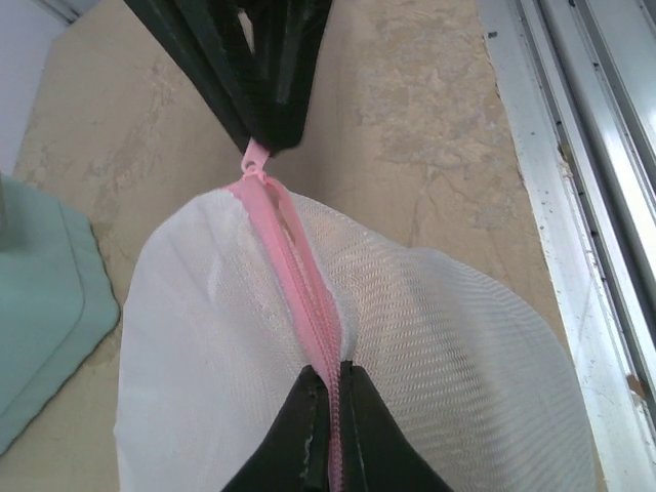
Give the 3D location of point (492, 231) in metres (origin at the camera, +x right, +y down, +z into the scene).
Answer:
(0.094, -0.009, 0.231)

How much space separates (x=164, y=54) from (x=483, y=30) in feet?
1.31

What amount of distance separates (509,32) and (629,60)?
0.250 feet

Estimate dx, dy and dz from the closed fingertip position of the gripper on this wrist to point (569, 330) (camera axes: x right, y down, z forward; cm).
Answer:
(12.0, 0.8, 10.5)

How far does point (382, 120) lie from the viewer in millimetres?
296

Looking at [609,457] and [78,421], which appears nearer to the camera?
[609,457]

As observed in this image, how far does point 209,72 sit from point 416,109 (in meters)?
0.19

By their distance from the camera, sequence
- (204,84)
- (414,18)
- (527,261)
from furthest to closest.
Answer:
(414,18) → (527,261) → (204,84)

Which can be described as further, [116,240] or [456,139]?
[116,240]

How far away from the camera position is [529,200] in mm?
226

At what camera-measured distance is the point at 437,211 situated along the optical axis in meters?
0.25

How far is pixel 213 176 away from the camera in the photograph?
374mm

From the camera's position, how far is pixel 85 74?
0.61 meters

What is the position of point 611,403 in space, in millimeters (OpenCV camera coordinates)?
(129, 72, 182)

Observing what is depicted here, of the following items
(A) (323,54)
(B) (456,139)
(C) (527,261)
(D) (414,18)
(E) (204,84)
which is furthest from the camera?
(A) (323,54)

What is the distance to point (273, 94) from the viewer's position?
0.439ft

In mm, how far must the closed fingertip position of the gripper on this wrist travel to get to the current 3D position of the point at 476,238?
167

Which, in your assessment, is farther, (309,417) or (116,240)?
(116,240)

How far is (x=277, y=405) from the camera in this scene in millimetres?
112

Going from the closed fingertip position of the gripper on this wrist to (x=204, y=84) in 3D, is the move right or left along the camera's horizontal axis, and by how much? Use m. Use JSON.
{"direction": "left", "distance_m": 0.043}

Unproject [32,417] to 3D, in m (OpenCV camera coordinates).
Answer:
(-0.290, 0.166, 0.386)

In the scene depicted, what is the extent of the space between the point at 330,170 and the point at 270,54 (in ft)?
0.55

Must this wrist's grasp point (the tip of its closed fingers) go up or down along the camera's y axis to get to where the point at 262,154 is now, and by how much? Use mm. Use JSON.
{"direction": "up", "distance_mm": 66}

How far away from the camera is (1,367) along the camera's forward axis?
316 millimetres

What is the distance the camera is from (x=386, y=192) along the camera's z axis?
0.27 metres

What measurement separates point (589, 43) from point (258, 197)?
0.24 meters

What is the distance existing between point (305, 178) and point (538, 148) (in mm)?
163
